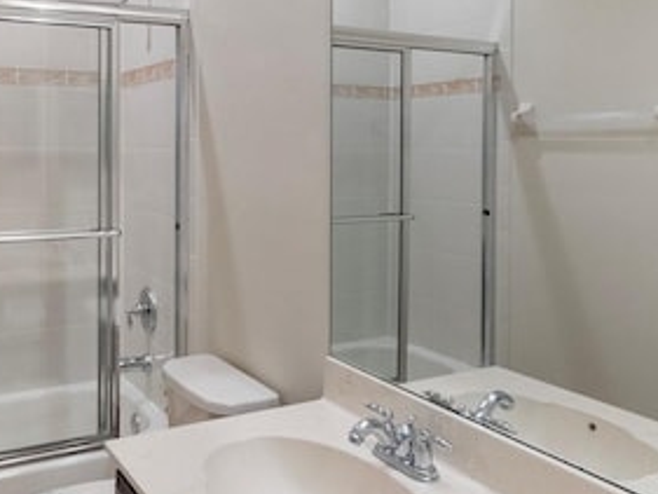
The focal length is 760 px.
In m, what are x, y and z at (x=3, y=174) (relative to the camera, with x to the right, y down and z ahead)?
(-1.22, -0.27, 2.74)

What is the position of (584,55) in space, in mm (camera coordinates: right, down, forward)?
(389, -292, 1291)

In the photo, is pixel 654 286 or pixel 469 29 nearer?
pixel 654 286

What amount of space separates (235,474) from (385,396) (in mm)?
378

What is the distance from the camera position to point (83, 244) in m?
2.66

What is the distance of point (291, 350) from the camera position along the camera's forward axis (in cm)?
203

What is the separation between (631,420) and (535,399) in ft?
0.60

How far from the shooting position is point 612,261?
1.25 metres

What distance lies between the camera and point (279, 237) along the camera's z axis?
2091mm

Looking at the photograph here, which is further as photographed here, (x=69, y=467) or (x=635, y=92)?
(x=69, y=467)

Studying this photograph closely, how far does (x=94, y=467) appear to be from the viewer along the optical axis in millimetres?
2503

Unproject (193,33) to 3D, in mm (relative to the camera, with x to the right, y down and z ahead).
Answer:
(-465, -702, 2579)

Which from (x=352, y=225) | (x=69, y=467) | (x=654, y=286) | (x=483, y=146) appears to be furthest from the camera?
(x=69, y=467)

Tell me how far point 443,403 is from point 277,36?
112 cm

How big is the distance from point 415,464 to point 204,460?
1.29ft

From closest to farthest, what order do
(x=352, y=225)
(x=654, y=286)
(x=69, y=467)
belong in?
(x=654, y=286), (x=352, y=225), (x=69, y=467)

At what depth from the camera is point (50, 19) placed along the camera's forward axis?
242 centimetres

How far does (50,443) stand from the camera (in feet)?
8.26

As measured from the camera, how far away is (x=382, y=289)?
1751mm

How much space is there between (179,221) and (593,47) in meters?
1.65

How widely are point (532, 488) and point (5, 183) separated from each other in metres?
2.23

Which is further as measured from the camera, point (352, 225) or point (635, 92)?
point (352, 225)

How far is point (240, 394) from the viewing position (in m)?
2.04
